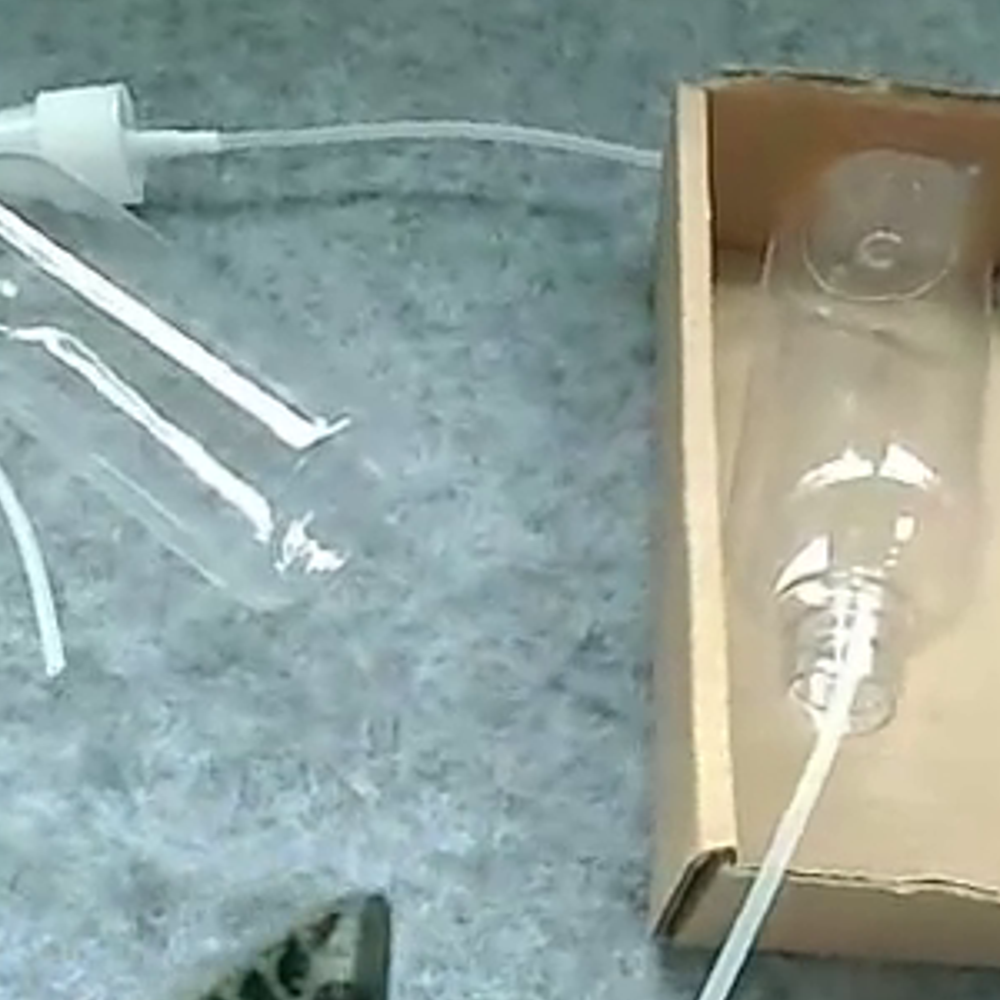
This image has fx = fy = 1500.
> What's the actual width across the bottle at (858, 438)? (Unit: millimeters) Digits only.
45
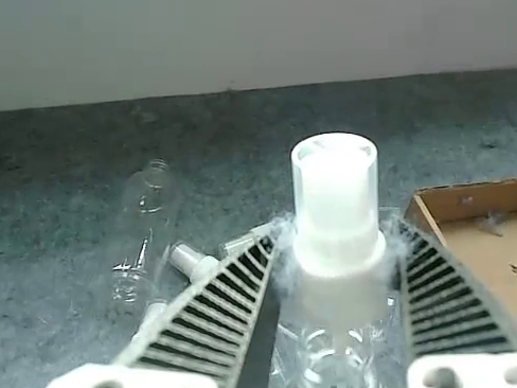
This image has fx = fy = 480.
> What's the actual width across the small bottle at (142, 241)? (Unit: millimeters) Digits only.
41
